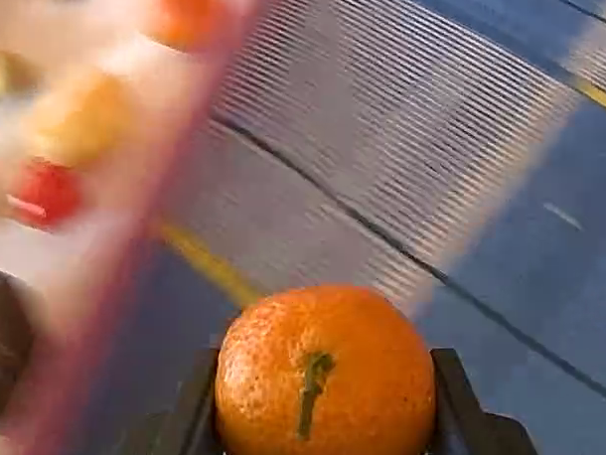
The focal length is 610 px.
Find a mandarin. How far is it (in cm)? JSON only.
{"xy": [324, 394], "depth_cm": 9.1}
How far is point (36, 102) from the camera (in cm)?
26.4
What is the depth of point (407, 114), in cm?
24.1
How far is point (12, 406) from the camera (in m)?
0.16
